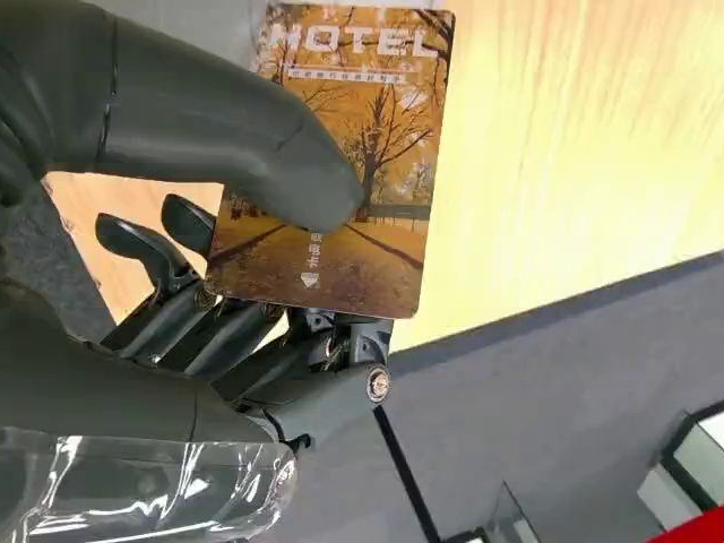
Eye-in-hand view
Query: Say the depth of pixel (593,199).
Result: Approximately 0.28 meters
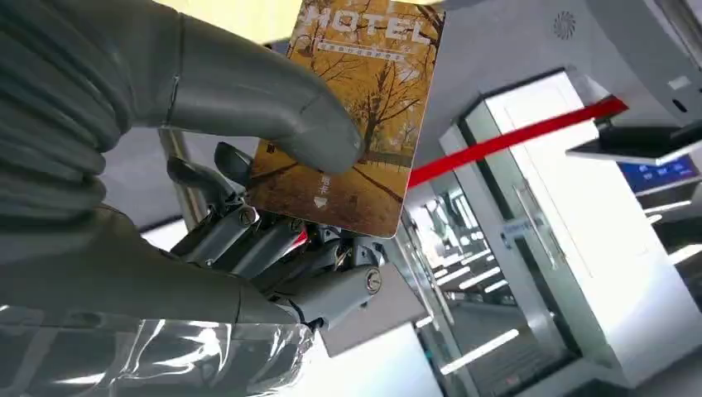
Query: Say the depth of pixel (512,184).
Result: Approximately 3.32 meters
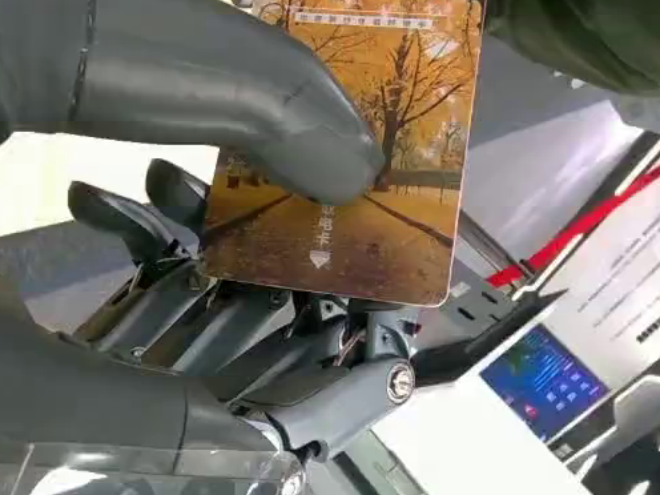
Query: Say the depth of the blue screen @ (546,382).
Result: Approximately 8.62 meters
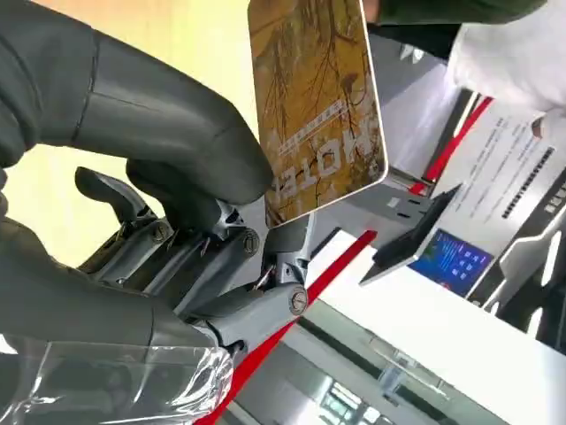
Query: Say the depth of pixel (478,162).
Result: Approximately 7.54 meters
